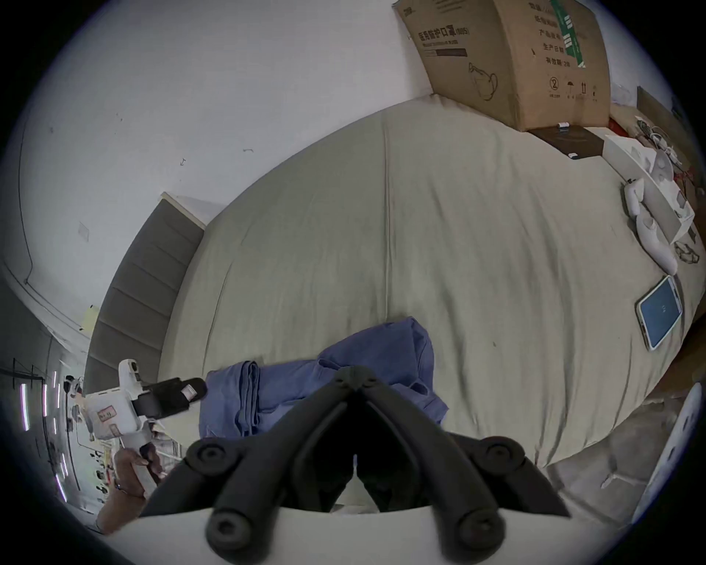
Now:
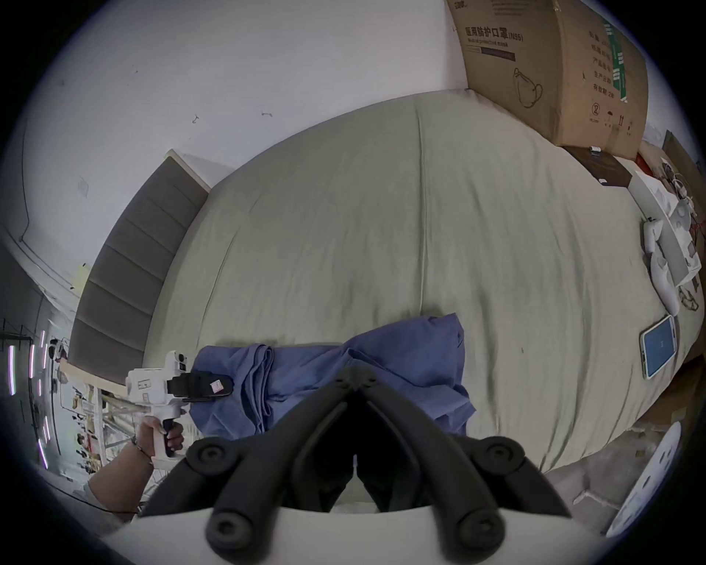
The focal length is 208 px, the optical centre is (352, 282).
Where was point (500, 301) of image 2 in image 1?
[465, 298]
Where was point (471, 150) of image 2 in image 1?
[434, 154]
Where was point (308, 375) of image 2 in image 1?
[292, 387]
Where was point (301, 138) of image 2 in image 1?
[282, 168]
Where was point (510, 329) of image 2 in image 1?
[478, 324]
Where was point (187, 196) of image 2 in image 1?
[184, 235]
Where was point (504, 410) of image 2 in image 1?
[481, 407]
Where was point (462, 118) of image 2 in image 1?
[426, 124]
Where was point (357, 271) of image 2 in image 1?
[331, 288]
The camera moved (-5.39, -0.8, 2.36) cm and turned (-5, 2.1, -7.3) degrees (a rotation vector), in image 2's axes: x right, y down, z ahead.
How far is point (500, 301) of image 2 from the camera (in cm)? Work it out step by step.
Same point in image 1: (465, 298)
Lens distortion: too large to triangulate
Estimated depth ≈ 21.6 cm
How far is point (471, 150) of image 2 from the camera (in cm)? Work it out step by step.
Same point in image 1: (434, 154)
Lens distortion: too large to triangulate
Estimated depth ≈ 35.1 cm
